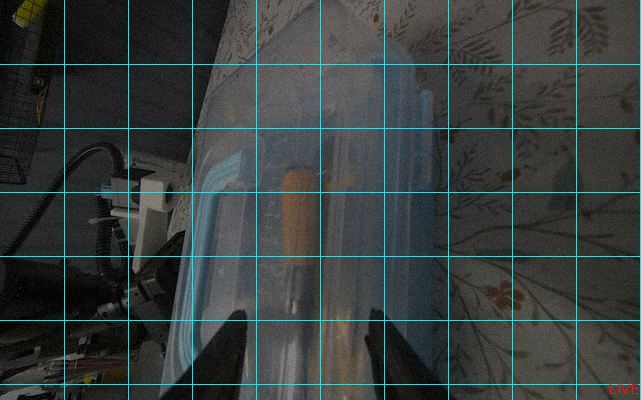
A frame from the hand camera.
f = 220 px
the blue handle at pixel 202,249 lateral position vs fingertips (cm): left: 6.8
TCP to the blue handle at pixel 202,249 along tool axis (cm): 5.4
